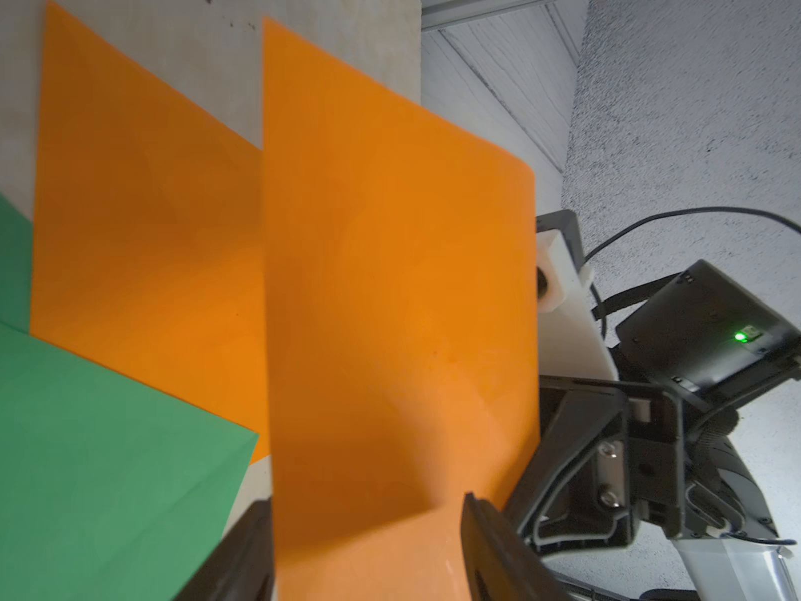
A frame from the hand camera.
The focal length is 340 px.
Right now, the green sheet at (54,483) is 12 cm from the gripper tips.
